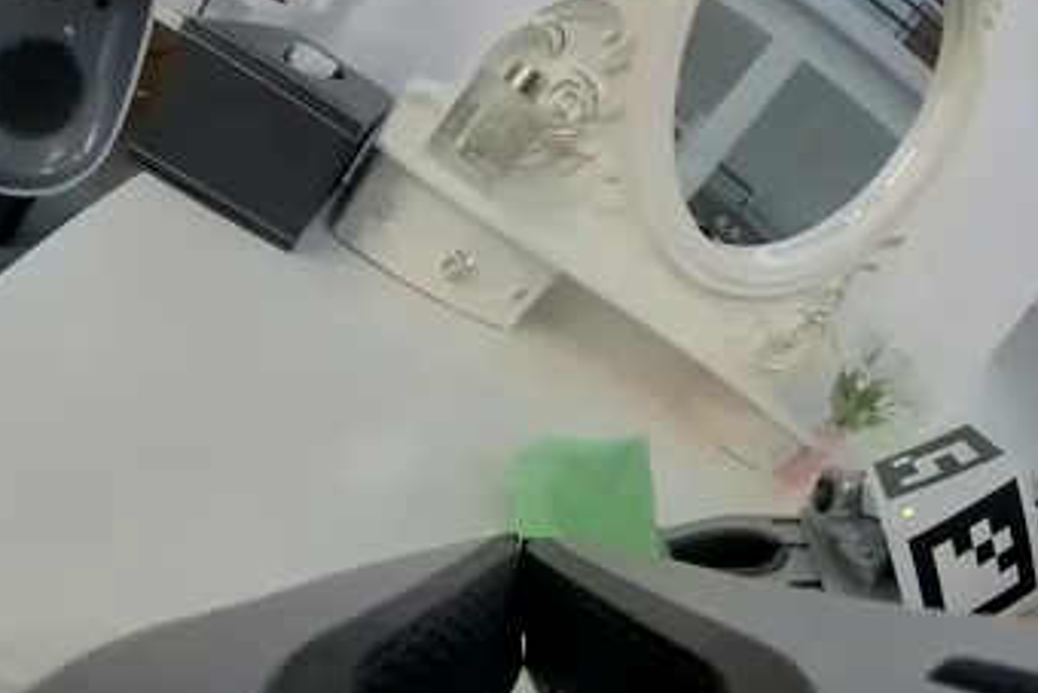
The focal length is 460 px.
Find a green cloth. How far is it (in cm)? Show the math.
Pixel: (575, 489)
Endpoints: (511, 496), (651, 496)
Span in pixels = 651 - 511 = 140 px
Actual span ≈ 6.9 cm
Distance from the camera = focal length × actual span / span in pixels = 460 × 6.9 / 140 = 22.7 cm
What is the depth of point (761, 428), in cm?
58.0
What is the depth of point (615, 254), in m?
0.52
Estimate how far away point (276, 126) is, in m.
0.24
